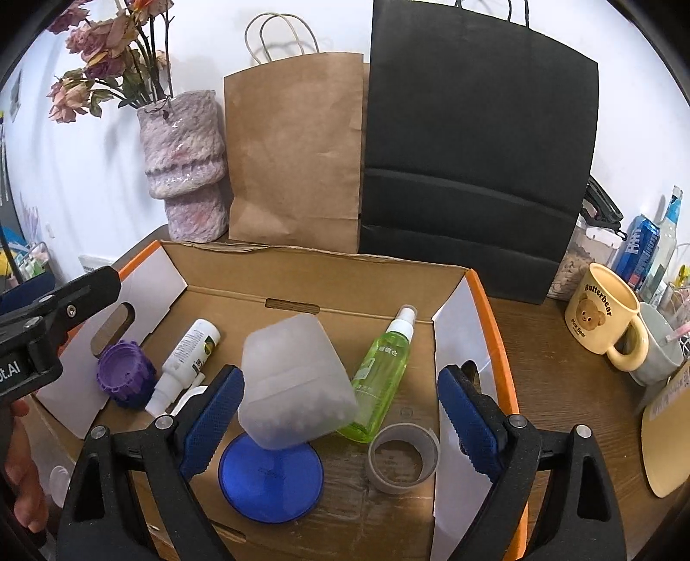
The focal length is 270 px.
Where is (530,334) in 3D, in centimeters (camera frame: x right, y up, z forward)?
(21.2, -4.8, 23.9)

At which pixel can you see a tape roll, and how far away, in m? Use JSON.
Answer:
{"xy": [403, 458], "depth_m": 0.151}

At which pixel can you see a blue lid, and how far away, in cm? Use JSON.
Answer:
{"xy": [270, 479], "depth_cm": 12.3}

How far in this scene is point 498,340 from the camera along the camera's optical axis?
14.3 cm

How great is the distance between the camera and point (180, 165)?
0.277m

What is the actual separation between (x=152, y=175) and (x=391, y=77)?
0.329m

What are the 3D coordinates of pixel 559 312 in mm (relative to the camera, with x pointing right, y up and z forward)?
(289, -27, 263)

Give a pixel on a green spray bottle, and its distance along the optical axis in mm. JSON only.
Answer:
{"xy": [384, 376], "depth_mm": 174}

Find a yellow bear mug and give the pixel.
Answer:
(604, 319)

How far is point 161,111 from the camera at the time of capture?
0.220 m

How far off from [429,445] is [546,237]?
253mm

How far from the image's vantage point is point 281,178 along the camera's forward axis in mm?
309

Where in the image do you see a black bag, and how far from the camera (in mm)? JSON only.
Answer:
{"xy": [470, 156], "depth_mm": 210}

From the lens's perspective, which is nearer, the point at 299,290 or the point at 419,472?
the point at 419,472

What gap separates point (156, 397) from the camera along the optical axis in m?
0.155

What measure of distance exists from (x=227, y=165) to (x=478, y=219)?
1.152 ft

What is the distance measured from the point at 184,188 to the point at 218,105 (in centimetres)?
15.0

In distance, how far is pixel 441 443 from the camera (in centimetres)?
15.0

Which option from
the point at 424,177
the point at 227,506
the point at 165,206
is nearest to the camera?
the point at 227,506

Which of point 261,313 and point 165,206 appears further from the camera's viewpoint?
point 165,206

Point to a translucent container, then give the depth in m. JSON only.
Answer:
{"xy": [298, 380], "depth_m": 0.138}

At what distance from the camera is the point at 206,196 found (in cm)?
34.2

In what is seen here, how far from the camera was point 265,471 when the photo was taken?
127mm
